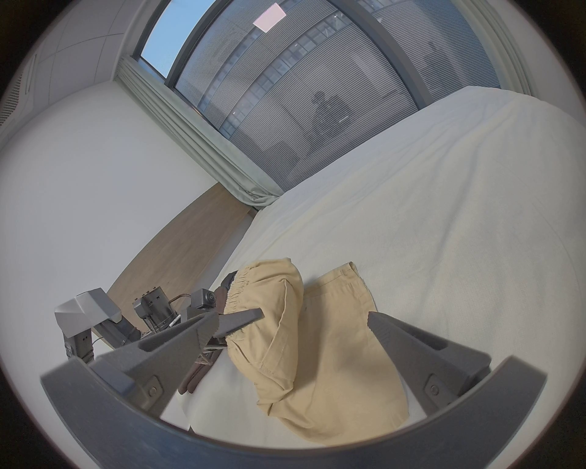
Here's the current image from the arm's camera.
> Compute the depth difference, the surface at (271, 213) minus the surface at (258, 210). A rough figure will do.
-38 centimetres.
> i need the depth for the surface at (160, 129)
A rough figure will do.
105 centimetres.
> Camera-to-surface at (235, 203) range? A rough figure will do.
135 centimetres.
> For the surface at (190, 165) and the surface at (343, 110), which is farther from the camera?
The surface at (190, 165).
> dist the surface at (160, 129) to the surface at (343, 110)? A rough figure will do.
163 centimetres.
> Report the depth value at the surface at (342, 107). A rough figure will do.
89 centimetres.
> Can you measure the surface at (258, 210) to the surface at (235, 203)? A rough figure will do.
23 centimetres.
